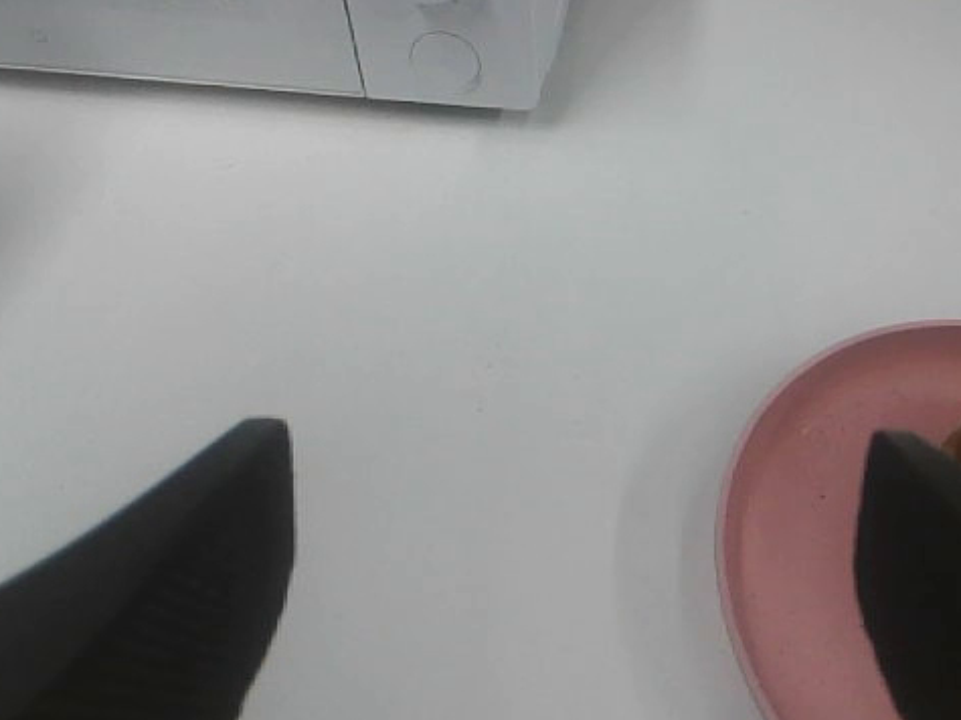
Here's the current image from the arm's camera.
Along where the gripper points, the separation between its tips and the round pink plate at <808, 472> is 0.223 metres.
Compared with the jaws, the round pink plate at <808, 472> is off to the right.
